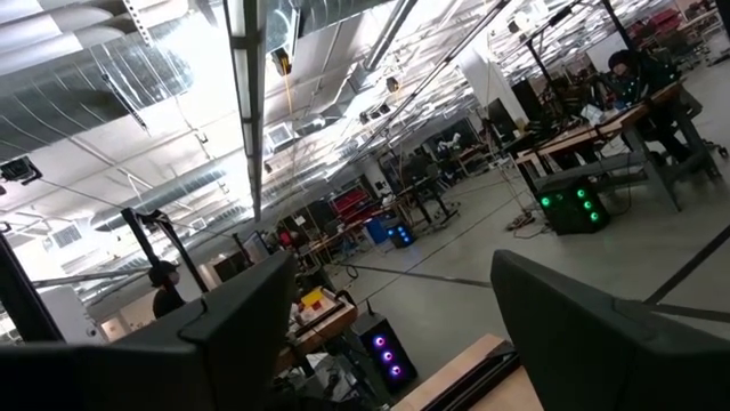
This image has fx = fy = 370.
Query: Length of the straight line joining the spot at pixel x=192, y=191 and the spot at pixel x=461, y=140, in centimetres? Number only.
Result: 379.5
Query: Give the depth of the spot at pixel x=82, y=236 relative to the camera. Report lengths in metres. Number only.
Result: 4.229
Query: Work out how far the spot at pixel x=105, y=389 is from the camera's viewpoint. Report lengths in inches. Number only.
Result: 1.5
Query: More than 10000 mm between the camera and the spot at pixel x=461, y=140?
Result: No
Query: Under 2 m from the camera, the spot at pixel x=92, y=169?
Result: No
